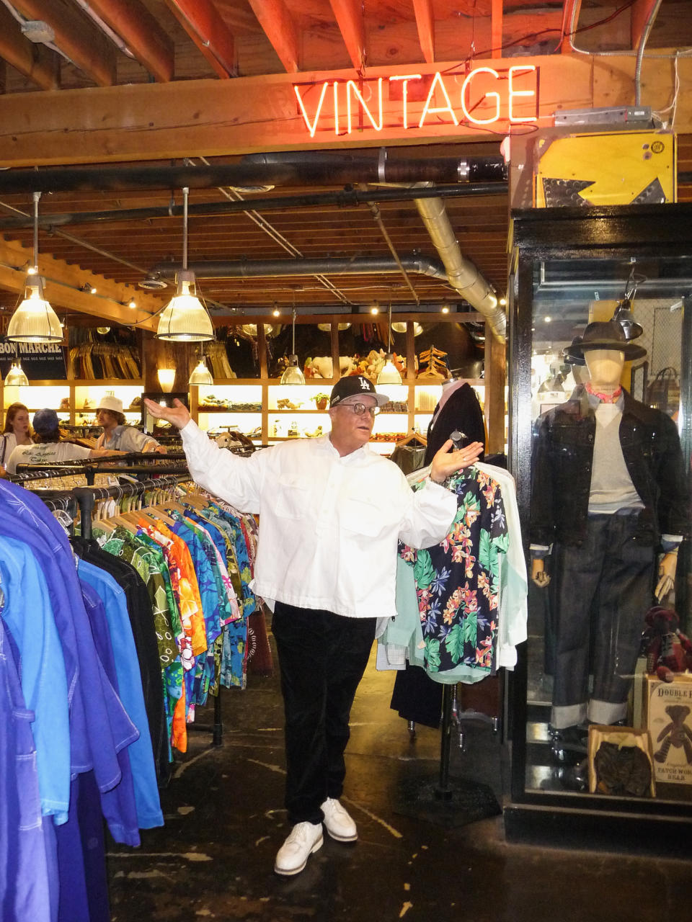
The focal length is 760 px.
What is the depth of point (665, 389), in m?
3.23
